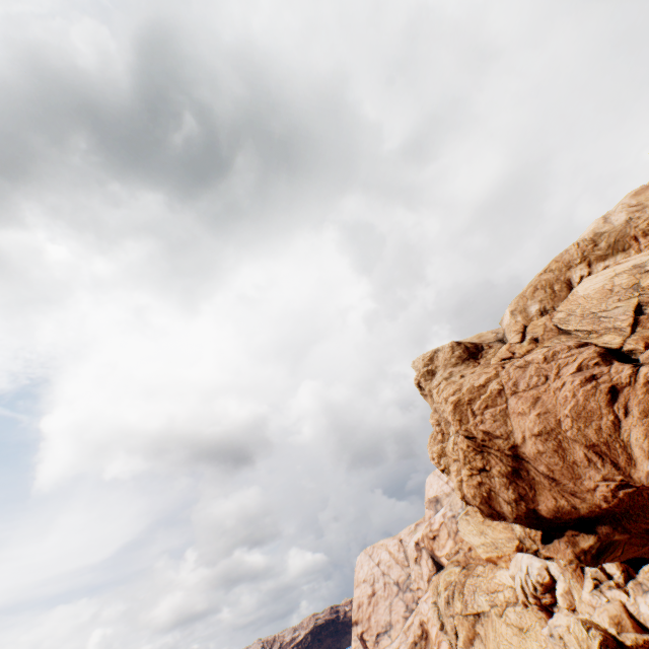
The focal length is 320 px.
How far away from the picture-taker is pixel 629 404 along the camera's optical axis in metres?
20.3

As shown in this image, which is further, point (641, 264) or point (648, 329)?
point (641, 264)

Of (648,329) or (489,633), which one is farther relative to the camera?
(489,633)

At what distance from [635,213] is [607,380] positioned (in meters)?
21.2

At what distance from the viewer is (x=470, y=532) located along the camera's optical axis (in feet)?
250

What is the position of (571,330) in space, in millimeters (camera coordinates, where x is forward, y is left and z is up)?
(27047, -20581, -465)

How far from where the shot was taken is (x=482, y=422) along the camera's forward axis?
90.4ft

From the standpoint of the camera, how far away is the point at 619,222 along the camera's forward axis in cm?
3198

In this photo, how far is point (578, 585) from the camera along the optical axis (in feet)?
156

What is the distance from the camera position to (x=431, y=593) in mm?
79938

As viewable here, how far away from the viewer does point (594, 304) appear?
88.8 feet

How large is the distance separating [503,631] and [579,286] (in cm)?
6734

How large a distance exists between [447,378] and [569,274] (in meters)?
16.8

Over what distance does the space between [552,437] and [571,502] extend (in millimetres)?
4841

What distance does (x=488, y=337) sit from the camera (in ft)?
144

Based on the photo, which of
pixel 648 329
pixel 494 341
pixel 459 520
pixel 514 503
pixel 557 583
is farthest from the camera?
pixel 459 520

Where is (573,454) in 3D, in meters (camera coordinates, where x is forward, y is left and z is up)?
(22.22, -17.05, -8.92)

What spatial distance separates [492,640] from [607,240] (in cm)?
7391

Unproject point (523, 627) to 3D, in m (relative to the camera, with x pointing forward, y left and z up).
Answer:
(58.72, -36.06, -54.77)

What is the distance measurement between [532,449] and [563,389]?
5.04m

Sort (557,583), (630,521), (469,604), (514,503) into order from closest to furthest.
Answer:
(630,521)
(514,503)
(557,583)
(469,604)

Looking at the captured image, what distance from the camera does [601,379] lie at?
21656 millimetres

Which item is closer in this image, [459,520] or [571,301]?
[571,301]
